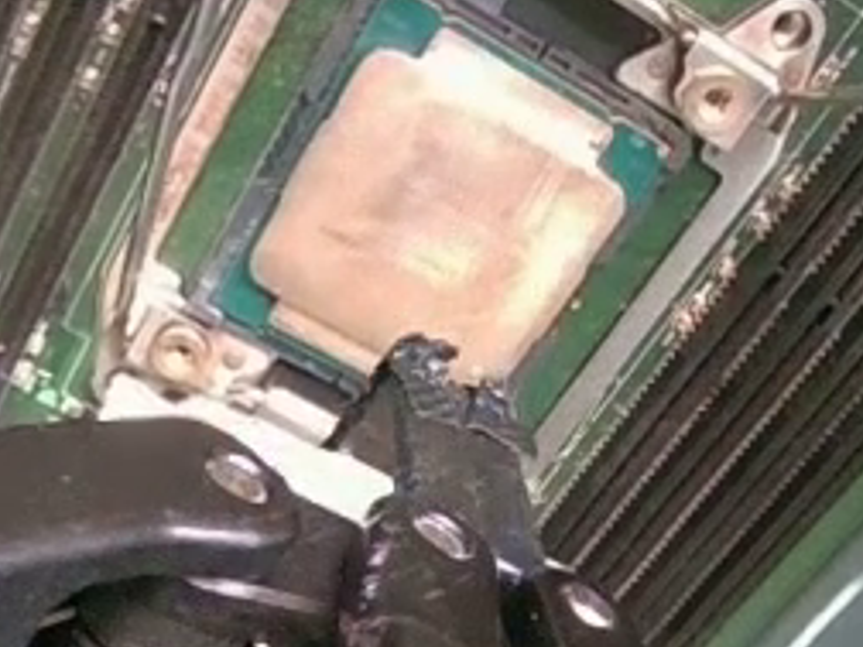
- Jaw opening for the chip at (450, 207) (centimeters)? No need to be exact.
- 4 centimeters, roughly.
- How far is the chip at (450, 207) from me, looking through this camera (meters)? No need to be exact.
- Estimated at 0.19 meters.
